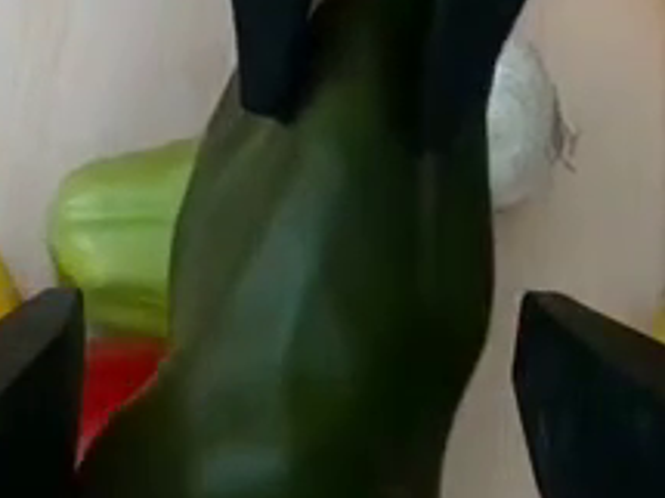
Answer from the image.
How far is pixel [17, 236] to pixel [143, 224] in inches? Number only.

2.2

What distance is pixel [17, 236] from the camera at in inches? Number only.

10.7

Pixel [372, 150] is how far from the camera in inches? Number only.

4.0

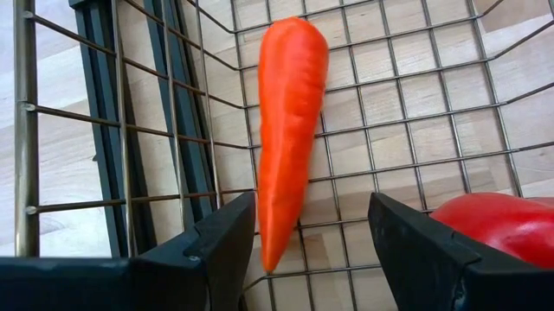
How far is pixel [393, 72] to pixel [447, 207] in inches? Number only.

3.8

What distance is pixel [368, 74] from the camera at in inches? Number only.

7.3

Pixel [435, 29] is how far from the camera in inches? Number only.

7.1

